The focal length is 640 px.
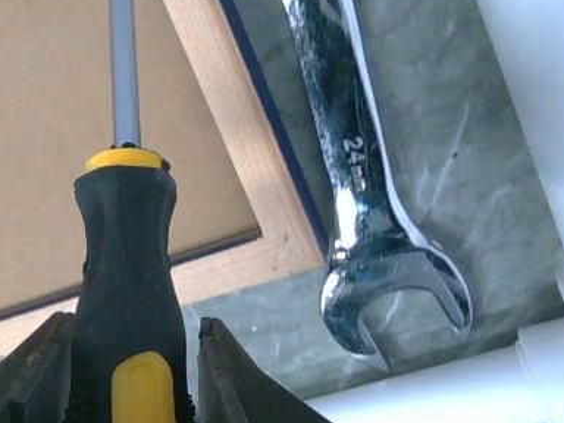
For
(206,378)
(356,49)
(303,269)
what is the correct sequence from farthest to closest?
(303,269) → (356,49) → (206,378)

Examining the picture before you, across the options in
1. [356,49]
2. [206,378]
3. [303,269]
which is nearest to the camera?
[206,378]

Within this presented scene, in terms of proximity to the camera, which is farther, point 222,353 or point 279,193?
point 279,193

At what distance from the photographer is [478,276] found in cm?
22.1

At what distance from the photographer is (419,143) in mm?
207

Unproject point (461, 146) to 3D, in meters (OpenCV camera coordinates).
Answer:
(0.053, -0.019, 0.206)

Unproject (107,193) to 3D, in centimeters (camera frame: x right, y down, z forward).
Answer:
(-3.4, -0.4, 12.0)

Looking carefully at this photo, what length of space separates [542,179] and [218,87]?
95 mm

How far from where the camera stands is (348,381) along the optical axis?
0.790 ft

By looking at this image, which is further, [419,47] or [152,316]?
[419,47]

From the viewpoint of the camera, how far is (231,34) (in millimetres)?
190

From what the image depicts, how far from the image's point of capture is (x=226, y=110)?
19.8cm

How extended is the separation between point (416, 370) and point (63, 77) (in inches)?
6.25

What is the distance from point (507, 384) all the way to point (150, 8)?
160 millimetres

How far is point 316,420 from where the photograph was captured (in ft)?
0.281

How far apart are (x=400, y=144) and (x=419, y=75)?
0.021m

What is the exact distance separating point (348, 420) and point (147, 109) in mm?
126

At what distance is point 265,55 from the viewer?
203mm

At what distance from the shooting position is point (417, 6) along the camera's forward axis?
0.194 metres

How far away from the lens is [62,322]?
0.127 meters

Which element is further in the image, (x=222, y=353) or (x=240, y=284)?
(x=240, y=284)

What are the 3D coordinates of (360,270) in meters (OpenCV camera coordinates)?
(0.025, 0.020, 0.217)

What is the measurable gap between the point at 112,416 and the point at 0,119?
146 millimetres
